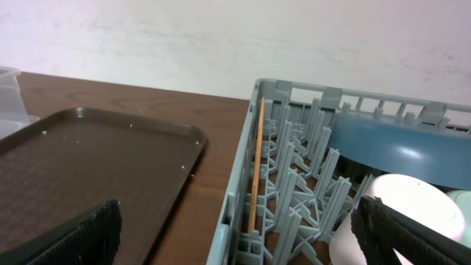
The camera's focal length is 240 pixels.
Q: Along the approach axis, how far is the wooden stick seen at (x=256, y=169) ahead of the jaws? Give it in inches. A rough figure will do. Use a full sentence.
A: The wooden stick seen at (x=256, y=169) lies ahead of the gripper tips, along the gripper axis, by 8 in.
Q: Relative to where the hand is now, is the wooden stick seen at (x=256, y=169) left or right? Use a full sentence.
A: With respect to the fingers, the wooden stick seen at (x=256, y=169) is located on the right.
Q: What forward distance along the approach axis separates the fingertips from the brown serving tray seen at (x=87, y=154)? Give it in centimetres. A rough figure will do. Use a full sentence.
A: The forward offset of the brown serving tray seen at (x=87, y=154) from the gripper's fingertips along the gripper's axis is 25 cm.
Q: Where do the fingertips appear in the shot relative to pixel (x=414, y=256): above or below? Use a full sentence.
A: The fingertips appear above pixel (x=414, y=256) in the shot.
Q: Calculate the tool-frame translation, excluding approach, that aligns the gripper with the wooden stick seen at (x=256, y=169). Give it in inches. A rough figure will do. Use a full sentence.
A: The gripper should go 1 in to the right and 4 in down.
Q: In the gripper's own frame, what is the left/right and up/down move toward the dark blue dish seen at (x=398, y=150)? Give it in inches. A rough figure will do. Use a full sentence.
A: It's 7 in to the right and 2 in down in the gripper's frame.
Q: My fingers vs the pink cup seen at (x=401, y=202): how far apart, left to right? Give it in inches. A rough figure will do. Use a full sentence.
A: The TCP must translate sideways to align with the pink cup seen at (x=401, y=202), by 5 in to the right.
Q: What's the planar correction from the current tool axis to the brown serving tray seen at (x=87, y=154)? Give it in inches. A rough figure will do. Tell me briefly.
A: You'd move 9 in to the left and 5 in down.
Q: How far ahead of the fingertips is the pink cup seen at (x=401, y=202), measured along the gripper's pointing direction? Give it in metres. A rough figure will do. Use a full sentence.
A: To be level with the pink cup seen at (x=401, y=202), the gripper must still advance 0.06 m.
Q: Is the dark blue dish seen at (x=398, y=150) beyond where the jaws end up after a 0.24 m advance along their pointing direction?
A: No
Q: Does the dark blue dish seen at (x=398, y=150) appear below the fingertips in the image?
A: No.
